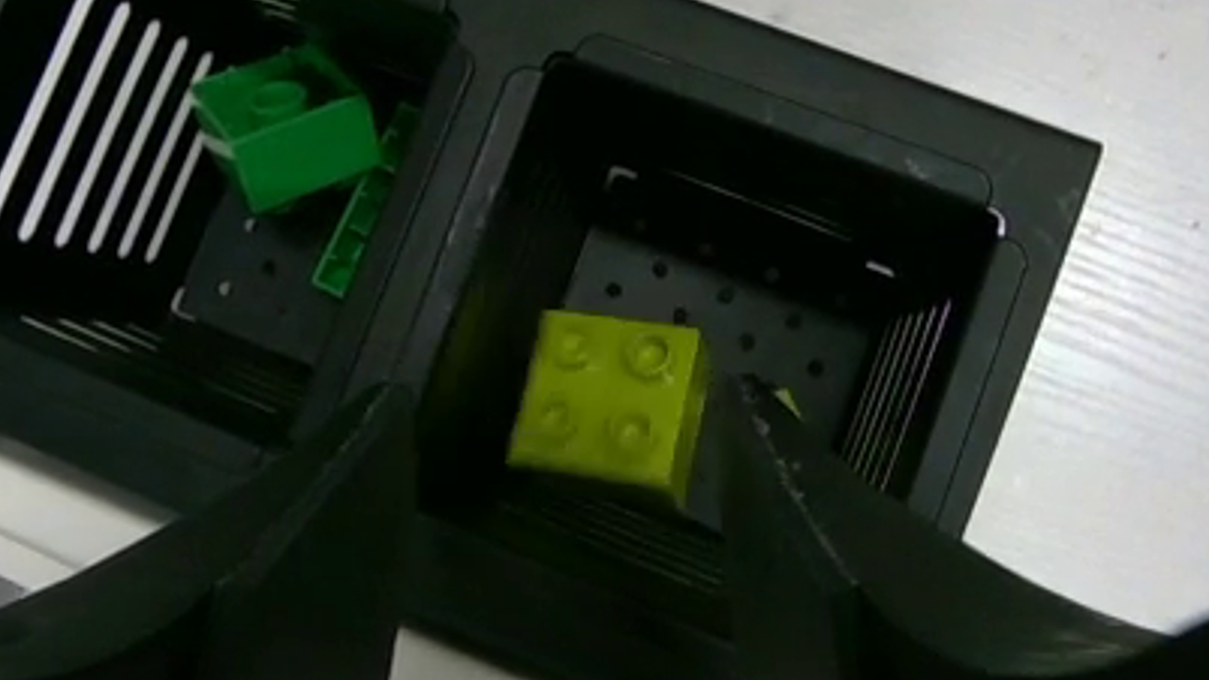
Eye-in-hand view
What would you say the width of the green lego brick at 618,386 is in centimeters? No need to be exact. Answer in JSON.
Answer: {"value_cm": 3}
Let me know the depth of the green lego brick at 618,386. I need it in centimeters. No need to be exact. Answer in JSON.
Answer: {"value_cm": 23}
